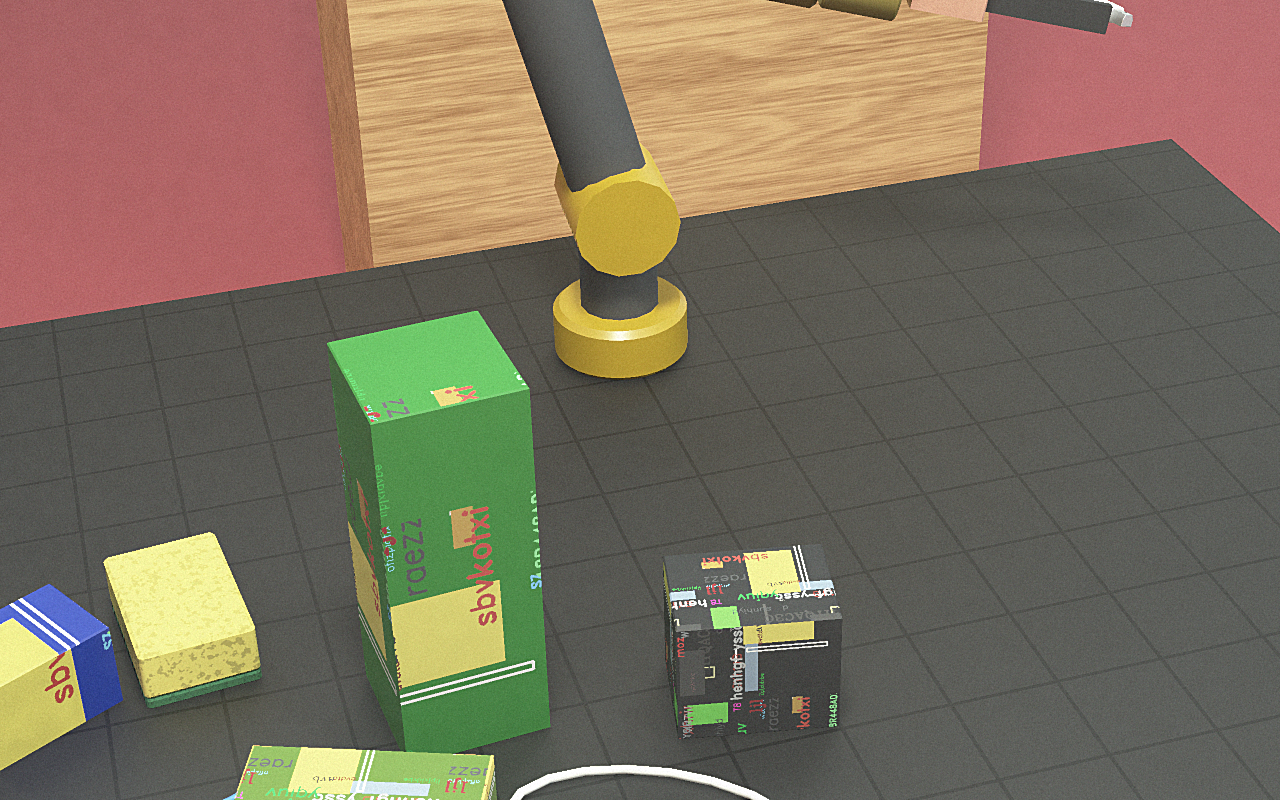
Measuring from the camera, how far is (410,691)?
1.052m

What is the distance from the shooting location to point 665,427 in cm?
132.4

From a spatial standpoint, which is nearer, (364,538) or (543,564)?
(364,538)

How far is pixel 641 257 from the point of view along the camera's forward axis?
4.364ft

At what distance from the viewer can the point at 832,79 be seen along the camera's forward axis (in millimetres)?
2402

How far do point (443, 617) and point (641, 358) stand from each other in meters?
0.359

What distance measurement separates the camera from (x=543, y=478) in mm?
1282

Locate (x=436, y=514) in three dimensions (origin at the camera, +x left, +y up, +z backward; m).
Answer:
(0.093, -0.052, -1.006)

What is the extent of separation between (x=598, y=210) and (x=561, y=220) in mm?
1094

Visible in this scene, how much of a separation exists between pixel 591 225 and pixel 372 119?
1008 millimetres

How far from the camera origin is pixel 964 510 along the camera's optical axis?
4.082 ft

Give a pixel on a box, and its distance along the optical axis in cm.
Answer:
(443, 531), 101.2 cm

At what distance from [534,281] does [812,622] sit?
485 mm

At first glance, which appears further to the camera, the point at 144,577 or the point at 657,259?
the point at 657,259

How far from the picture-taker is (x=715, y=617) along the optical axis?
1.058 m

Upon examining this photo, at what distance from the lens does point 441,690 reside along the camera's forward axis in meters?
1.059

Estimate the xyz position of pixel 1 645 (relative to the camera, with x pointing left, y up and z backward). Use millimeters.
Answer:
(314, -121, -1086)

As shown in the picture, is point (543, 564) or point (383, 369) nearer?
point (383, 369)
